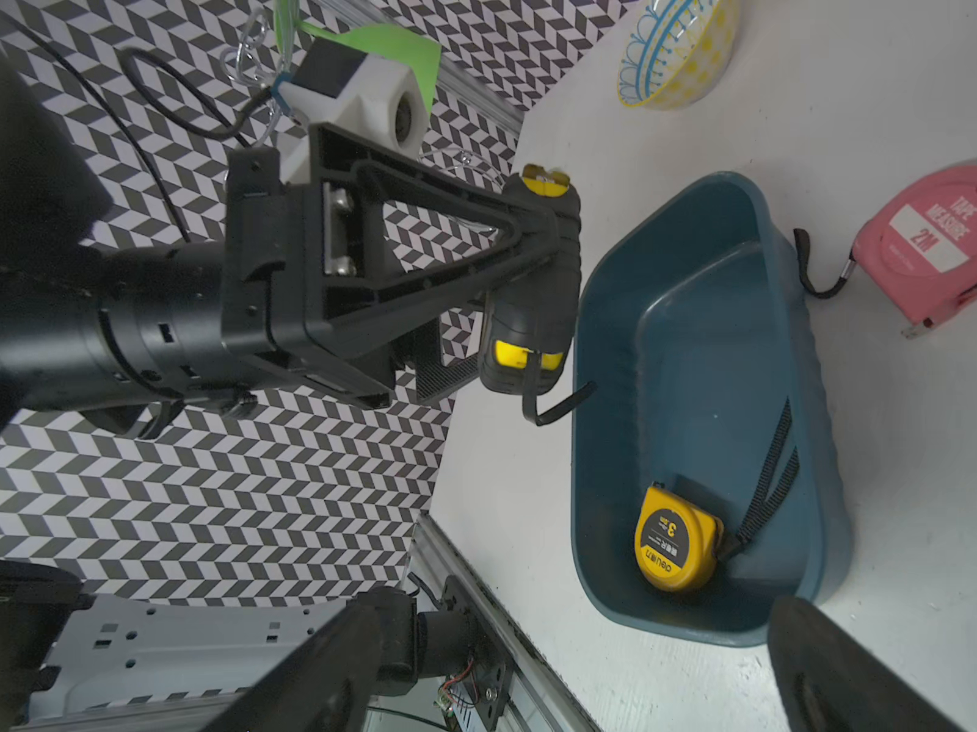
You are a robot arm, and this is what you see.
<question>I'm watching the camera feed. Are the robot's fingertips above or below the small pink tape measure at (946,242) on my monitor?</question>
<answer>below</answer>
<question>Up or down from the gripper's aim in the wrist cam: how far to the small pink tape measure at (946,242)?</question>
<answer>58 millimeters up</answer>
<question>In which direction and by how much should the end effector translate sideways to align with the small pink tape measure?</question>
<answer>172 millimeters to the right</answer>
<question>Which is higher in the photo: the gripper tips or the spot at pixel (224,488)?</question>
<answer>the spot at pixel (224,488)</answer>
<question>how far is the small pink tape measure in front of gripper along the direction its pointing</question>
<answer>~125 millimeters</answer>
